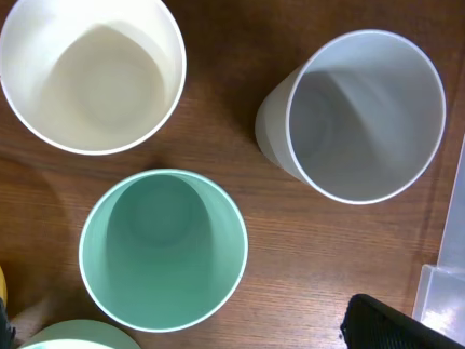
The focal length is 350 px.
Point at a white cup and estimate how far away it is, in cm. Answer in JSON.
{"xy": [351, 116], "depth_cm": 22.1}
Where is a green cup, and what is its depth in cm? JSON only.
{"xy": [164, 240], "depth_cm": 24.3}
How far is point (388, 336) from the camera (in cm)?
7.7
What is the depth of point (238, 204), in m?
0.25
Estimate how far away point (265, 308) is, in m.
0.26
